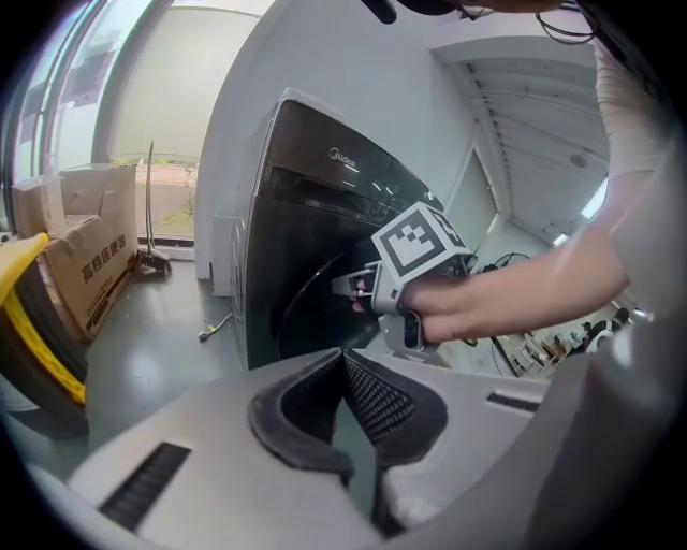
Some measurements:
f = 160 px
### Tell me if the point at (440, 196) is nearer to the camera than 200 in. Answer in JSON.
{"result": true}

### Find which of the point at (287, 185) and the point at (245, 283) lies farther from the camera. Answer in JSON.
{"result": "point at (245, 283)"}

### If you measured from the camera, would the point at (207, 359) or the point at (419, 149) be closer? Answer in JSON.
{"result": "point at (207, 359)"}

